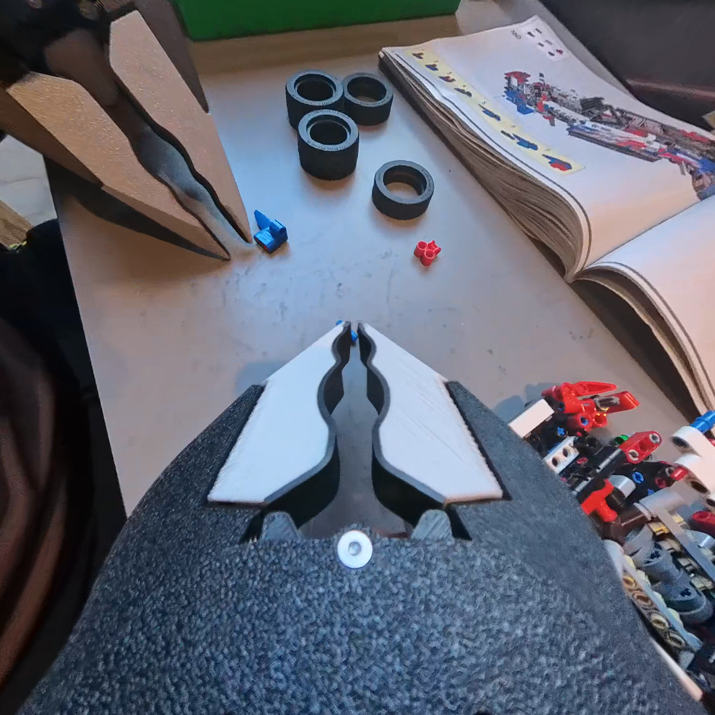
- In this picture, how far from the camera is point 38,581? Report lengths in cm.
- It's 17.4 centimeters away.
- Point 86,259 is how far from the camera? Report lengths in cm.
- 18.3 centimeters.
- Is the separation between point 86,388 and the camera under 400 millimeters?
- Yes
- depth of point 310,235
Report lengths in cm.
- Approximately 20.4 centimeters.
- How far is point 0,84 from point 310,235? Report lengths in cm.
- My estimate is 14.3 centimeters.
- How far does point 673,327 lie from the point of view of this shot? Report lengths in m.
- I'd estimate 0.169 meters.
